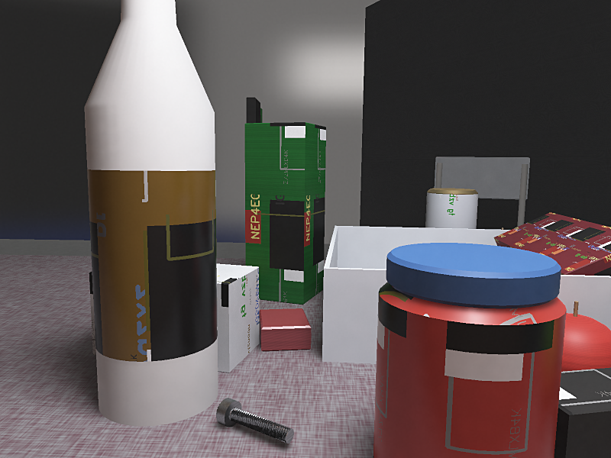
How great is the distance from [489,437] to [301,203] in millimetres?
355

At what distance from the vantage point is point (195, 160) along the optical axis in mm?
285

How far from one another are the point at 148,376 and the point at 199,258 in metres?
0.074

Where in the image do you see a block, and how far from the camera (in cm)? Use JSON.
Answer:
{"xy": [284, 330], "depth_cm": 40.5}

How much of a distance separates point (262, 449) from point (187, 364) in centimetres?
6.7

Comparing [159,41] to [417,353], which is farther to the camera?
[159,41]

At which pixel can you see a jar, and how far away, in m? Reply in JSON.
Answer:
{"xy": [468, 353], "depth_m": 0.196}

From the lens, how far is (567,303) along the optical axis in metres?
0.364

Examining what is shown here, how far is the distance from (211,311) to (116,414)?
0.081m

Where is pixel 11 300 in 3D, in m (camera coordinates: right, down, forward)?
(-0.326, 0.079, 0.546)

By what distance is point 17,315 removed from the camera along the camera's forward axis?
493 millimetres

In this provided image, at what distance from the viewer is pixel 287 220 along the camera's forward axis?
535 millimetres

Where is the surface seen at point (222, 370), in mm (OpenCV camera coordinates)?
(-61, 105, 365)

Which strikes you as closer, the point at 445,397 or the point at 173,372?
the point at 445,397

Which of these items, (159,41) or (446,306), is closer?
(446,306)

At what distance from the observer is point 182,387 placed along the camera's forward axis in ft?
0.969

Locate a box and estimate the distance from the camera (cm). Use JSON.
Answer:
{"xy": [286, 208], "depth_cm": 53.4}

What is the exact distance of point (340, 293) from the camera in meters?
0.379

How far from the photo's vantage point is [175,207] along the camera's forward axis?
279 mm

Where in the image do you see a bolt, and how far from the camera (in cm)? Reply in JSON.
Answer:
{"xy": [235, 415], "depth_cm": 28.6}

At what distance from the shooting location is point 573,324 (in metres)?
0.317
